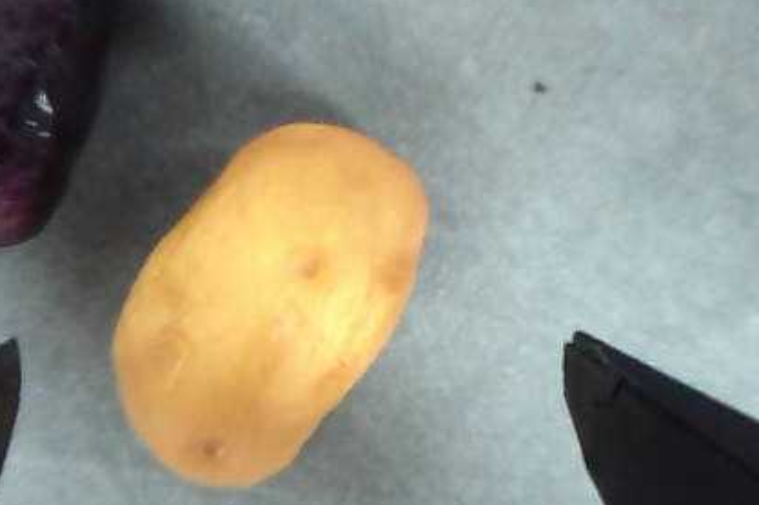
how wide the large brown-orange oval potato is?
[a] 8.9 cm [b] 5.5 cm
[b] 5.5 cm
What's the real length of the large brown-orange oval potato, longest dimension?
[a] 32.1 cm [b] 9.0 cm [c] 17.0 cm
[b] 9.0 cm
